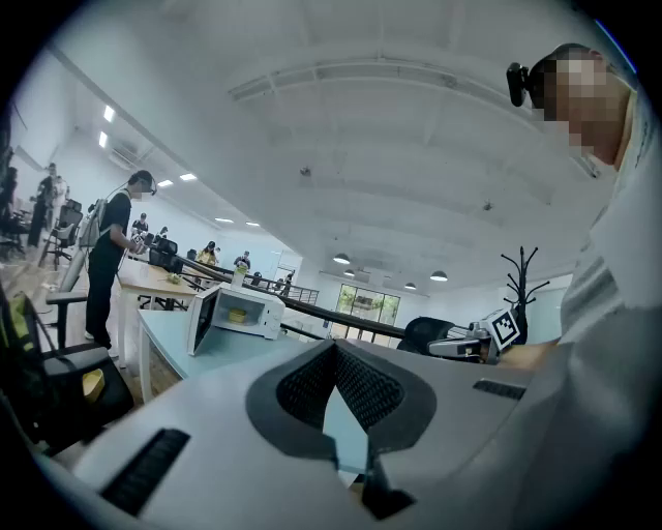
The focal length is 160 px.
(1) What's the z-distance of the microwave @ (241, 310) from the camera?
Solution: 0.94 metres
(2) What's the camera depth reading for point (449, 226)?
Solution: 3.43 metres
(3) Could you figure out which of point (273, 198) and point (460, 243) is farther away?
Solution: point (460, 243)
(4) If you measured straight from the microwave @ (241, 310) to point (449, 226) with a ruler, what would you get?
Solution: 4.58 metres
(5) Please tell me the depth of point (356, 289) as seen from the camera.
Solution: 6.63 metres
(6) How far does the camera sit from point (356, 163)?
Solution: 2.67 metres
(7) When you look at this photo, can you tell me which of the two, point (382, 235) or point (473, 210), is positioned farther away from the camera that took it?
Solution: point (382, 235)
